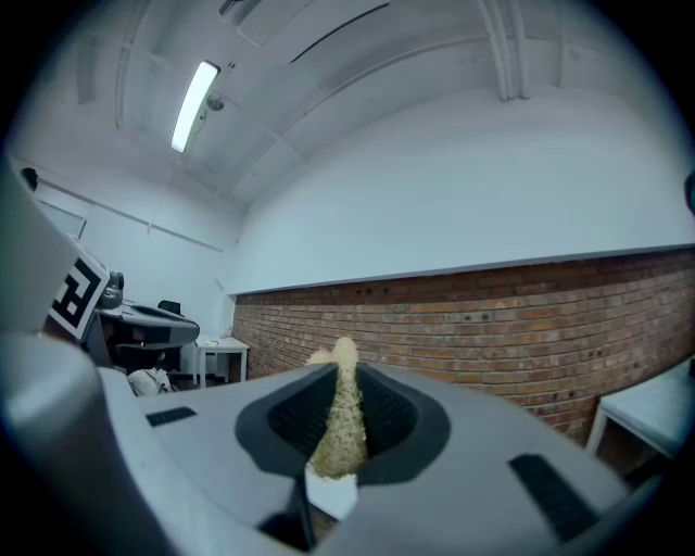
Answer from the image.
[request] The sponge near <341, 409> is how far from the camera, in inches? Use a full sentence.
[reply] Looking through the camera, the sponge near <341, 409> is about 3.8 in away.
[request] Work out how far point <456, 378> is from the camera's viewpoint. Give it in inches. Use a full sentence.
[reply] Point <456, 378> has a depth from the camera of 25.3 in.
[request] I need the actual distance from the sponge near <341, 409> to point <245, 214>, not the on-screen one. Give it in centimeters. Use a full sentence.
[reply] The real-world distance between the sponge near <341, 409> and point <245, 214> is approximately 355.7 cm.
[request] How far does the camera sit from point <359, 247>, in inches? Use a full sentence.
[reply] From the viewpoint of this photo, point <359, 247> is 39.1 in away.
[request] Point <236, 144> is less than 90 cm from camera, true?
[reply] No.
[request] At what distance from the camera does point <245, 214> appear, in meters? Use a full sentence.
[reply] The camera sees point <245, 214> at a depth of 2.731 m.
